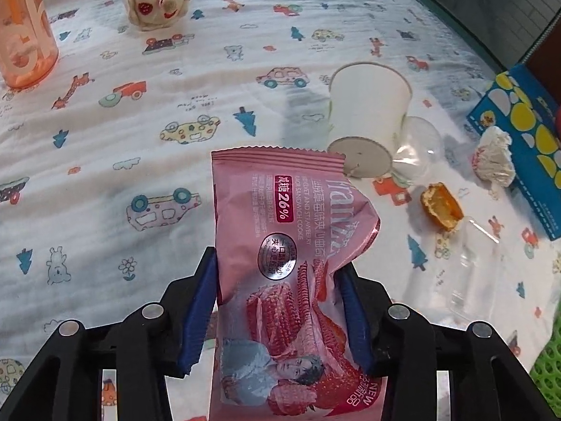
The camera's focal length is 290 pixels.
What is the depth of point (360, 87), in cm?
22.3
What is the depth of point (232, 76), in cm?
27.1
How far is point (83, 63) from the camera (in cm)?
24.5
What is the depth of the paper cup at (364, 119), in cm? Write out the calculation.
Actual span ≈ 5.8 cm
Edges: (329, 110), (400, 129)
Span in pixels = √((400 - 329)² + (129 - 110)²) = 73 px
Depth = focal length × actual span / span in pixels = 290 × 5.8 / 73 = 23.0 cm
